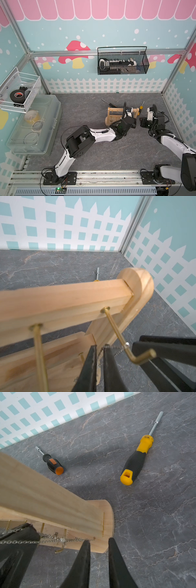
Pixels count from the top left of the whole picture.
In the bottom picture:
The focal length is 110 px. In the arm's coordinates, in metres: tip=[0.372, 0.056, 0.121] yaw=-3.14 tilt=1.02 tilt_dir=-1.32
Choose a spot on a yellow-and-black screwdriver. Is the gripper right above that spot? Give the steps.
Yellow-and-black screwdriver: at (135, 461)
Where the gripper would land: (122, 551)
Error right in the image: about 0.045 m
Error up in the image: about 0.145 m
Image right, in the arm's axes = (cos(yaw), sin(yaw)) = (cos(-3.14), sin(-3.14)) = (-1.000, -0.002)
Image up, in the arm's axes = (-sin(yaw), cos(yaw)) = (0.002, -1.000)
Move = error right * image right + error up * image up = 0.045 * (-1.000, -0.002) + 0.145 * (0.002, -1.000) = (-0.045, -0.145) m
Target = tip + move = (0.372, 0.056) + (-0.045, -0.145) = (0.327, -0.089) m
Length of the move = sqrt((-0.045)^2 + (-0.145)^2) = 0.152 m
Lined up (within 0.02 m)? 0.152 >= 0.02, so no
